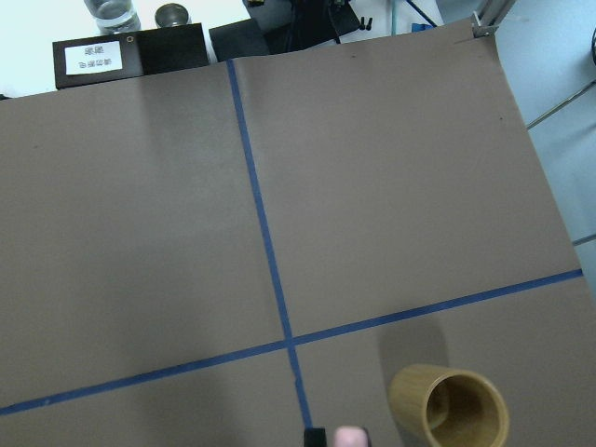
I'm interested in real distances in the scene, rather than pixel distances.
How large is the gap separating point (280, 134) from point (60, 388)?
412mm

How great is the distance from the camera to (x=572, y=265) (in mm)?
570

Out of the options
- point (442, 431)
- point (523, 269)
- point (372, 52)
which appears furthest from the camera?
point (372, 52)

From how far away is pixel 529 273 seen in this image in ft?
1.849

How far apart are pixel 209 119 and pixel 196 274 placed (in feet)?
0.699

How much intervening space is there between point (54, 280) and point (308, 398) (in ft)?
1.114

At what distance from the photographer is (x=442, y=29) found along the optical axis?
65.1 centimetres

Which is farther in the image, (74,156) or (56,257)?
(74,156)

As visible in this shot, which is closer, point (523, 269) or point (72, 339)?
point (72, 339)

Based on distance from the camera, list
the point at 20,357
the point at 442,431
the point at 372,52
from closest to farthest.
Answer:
the point at 442,431
the point at 20,357
the point at 372,52

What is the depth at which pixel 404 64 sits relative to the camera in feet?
2.071

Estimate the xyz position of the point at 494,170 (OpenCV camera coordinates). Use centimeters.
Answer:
(27.1, -7.1, 59.7)

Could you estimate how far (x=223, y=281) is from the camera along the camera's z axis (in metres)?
0.538

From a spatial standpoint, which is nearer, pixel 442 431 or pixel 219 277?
pixel 442 431

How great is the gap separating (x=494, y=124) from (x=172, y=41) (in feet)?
1.617

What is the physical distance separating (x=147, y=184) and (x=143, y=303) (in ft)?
0.501

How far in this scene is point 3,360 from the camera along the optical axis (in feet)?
1.641

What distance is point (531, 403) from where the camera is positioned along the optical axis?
52.3cm

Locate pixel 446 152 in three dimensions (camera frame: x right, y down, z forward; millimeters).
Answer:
(205, -97, 600)

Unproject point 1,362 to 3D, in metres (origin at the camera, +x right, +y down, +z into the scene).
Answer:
(-0.347, 0.164, 0.500)

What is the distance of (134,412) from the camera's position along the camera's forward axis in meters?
0.495

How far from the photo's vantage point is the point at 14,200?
549 millimetres

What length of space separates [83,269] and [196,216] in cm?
15.0
